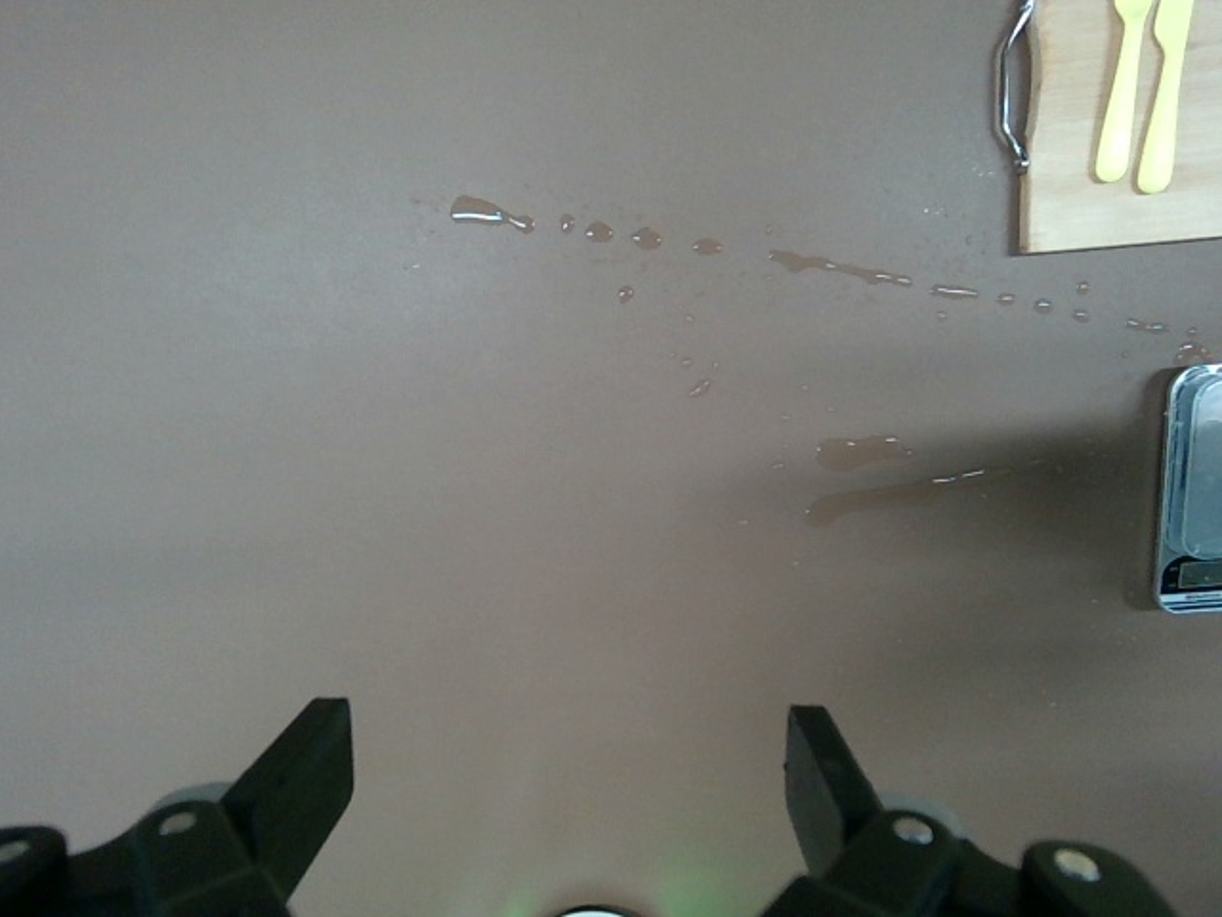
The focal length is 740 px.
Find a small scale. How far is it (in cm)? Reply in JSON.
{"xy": [1190, 514], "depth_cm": 56.9}
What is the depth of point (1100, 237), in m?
0.545
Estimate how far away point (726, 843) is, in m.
0.681
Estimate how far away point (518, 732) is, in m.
0.661
